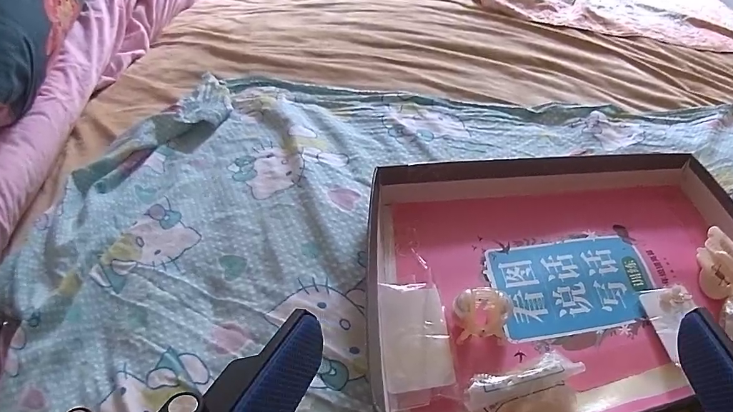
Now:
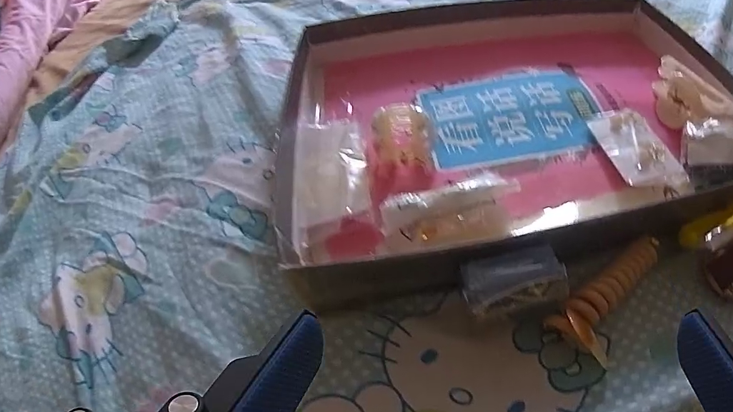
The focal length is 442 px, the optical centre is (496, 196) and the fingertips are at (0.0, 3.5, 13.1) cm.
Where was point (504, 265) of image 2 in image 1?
out of view
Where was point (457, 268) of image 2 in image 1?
out of view
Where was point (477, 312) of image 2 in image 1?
out of view
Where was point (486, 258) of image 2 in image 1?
out of view
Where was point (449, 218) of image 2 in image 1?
[525, 399]
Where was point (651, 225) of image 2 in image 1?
[690, 403]
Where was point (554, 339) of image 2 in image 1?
out of view
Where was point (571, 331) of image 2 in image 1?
out of view
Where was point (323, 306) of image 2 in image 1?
out of view
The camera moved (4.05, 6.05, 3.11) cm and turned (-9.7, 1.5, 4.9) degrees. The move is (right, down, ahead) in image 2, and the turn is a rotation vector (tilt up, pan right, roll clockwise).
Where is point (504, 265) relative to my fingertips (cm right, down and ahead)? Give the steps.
Same point in image 1: out of view, so can't triangulate
Estimated depth ~ 18.0 cm
Right of the camera = (x - centre x) * depth / focal length = (504 - 496) * 18.0 / 442 = 0.3 cm
Down from the camera = (y - centre y) * depth / focal length = (265 - 196) * 18.0 / 442 = 2.8 cm
Offset = (right, down, depth) - fingertips = (0.3, 2.8, 18.0) - (0.0, 3.5, 13.1) = (0.3, -0.7, 4.9) cm
Would closing now pinch that exact spot? no
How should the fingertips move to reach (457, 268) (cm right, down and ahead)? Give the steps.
Same point in image 1: out of view, so can't triangulate
Estimated depth ~ 18.7 cm
Right of the camera = (x - centre x) * depth / focal length = (457 - 496) * 18.7 / 442 = -1.6 cm
Down from the camera = (y - centre y) * depth / focal length = (268 - 196) * 18.7 / 442 = 3.0 cm
Offset = (right, down, depth) - fingertips = (-1.6, 3.0, 18.7) - (0.0, 3.5, 13.1) = (-1.6, -0.5, 5.6) cm
Would closing now pinch that exact spot? no
